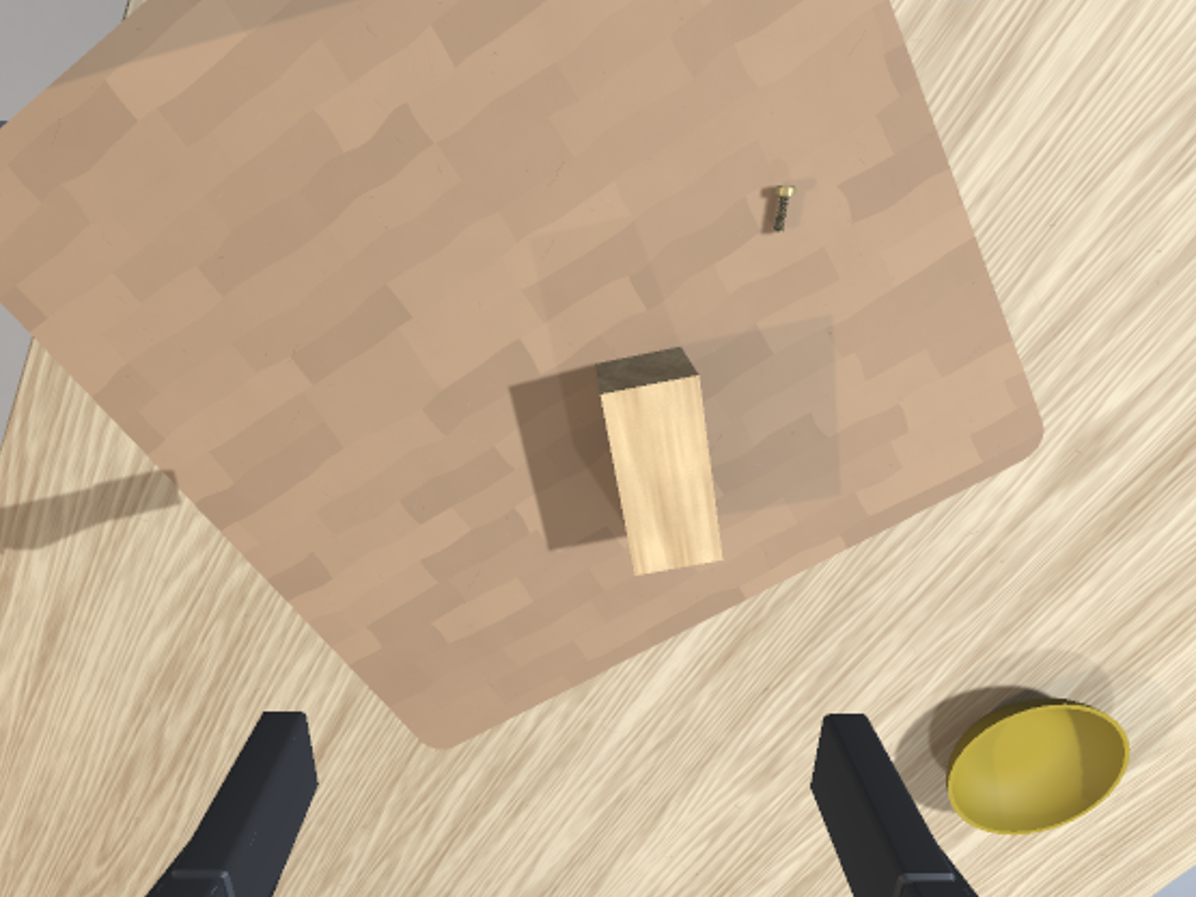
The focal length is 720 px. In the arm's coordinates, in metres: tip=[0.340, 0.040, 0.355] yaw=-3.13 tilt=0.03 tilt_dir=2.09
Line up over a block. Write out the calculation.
Block: at (660, 460)
Where the gripper would land: (559, 358)
Offset right in the picture ≈ 0.047 m
Offset up in the picture ≈ -0.035 m
Picture right, in the arm's axes = (cos(yaw), sin(yaw)) = (cos(-3.13), sin(-3.13)) = (-1.000, -0.012)
Picture up, in the arm's axes = (-sin(yaw), cos(yaw)) = (0.012, -1.000)
Move = offset right · picture right + offset up · picture up = 0.047 · (-1.000, -0.012) + (-0.035) · (0.012, -1.000) = (-0.047, 0.034) m
Target = tip + move = (0.340, 0.040) + (-0.047, 0.034) = (0.293, 0.074) m
Length of the move = √((-0.047)² + 0.034²) = 0.058 m
Lined up to begin with (within 0.02 m)? 0.058 ≥ 0.02, so no
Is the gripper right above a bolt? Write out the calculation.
Bolt: at (783, 205)
Where the gripper would land: (559, 358)
Offset right in the picture ≈ 0.102 m
Offset up in the picture ≈ 0.073 m
Picture right, in the arm's axes = (cos(yaw), sin(yaw)) = (cos(-3.13), sin(-3.13)) = (-1.000, -0.012)
Picture up, in the arm's axes = (-sin(yaw), cos(yaw)) = (0.012, -1.000)
Move = offset right · picture right + offset up · picture up = 0.102 · (-1.000, -0.012) + 0.073 · (0.012, -1.000) = (-0.101, -0.074) m
Target = tip + move = (0.340, 0.040) + (-0.101, -0.074) = (0.239, -0.034) m
Length of the move = √((-0.101)² + (-0.074)²) = 0.125 m
Lined up (within 0.02 m)? 0.125 ≥ 0.02, so no
